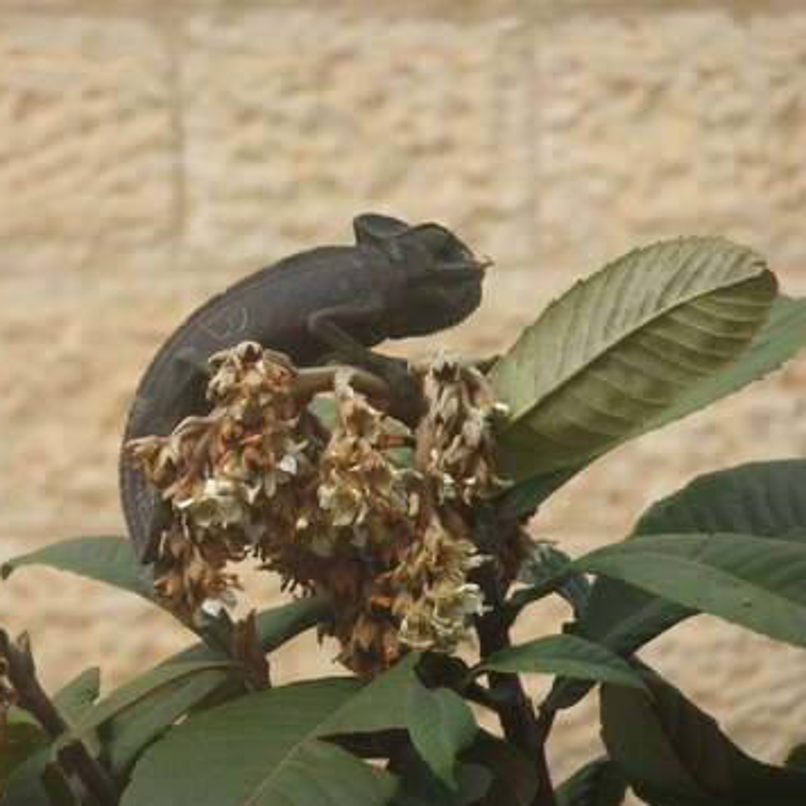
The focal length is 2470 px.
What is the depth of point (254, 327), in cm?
86.9
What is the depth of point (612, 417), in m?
0.841
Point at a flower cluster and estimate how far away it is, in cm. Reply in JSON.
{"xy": [327, 503], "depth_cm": 79.4}
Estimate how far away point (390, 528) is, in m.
0.819
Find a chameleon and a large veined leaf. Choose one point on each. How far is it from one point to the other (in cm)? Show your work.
Chameleon: at (302, 331), depth: about 87.5 cm
Large veined leaf: at (626, 349), depth: about 83.9 cm
Gap in the image plane: about 11.0 cm
Depth gap = 87.5 - 83.9 = 3.6 cm
Straight-line distance = sqrt(gap in the image plane^2 + depth gap^2) = sqrt(11.0^2 + 3.6^2) = 11.6 cm
